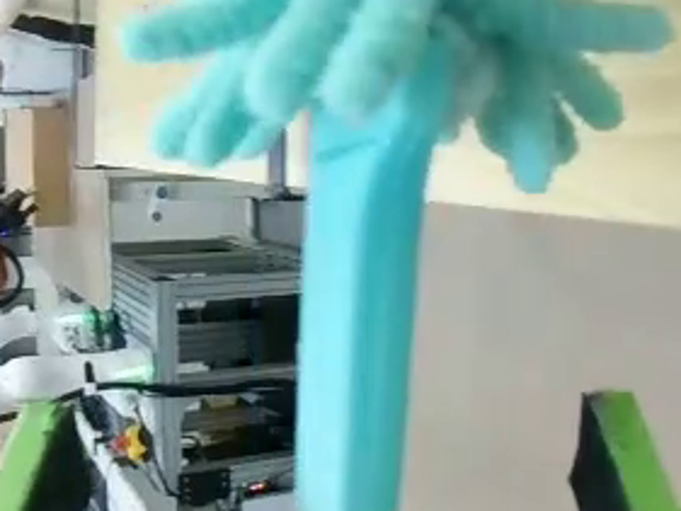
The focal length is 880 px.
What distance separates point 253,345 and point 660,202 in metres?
2.609

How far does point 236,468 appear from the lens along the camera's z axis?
2.509m

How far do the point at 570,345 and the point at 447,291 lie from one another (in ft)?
0.606

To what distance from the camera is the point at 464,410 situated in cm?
87.2

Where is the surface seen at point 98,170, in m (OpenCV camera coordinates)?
(-0.633, -0.216, 2.227)

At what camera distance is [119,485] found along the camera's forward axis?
8.236 feet

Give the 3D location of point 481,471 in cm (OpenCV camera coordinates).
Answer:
(14.0, 21.7, 85.5)

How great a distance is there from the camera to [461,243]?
858 millimetres

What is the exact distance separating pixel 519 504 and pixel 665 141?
25.84 inches

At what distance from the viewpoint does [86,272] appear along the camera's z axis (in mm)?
2341

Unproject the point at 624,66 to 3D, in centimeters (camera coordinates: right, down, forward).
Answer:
(7.5, -4.9, 22.0)

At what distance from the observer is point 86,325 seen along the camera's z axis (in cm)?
259.8

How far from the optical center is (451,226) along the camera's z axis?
2.845ft

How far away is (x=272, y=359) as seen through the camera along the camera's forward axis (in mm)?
2667

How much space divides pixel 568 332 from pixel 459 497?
0.833ft

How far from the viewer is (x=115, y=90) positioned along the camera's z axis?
2.224 ft
